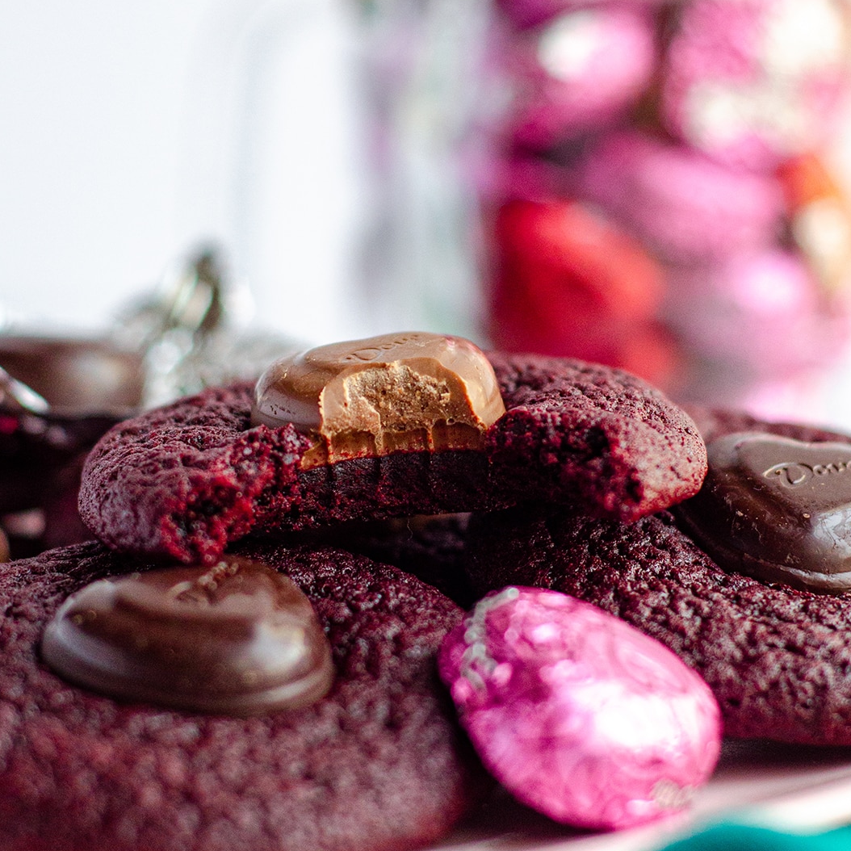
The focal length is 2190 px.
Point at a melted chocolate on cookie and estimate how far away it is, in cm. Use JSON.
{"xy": [194, 641], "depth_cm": 23.1}
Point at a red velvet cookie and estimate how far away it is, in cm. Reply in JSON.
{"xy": [313, 484], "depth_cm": 25.8}
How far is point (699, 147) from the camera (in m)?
0.384
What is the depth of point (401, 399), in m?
0.257
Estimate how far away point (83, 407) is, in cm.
30.8
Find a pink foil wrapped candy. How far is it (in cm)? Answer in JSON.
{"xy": [580, 710], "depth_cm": 23.0}
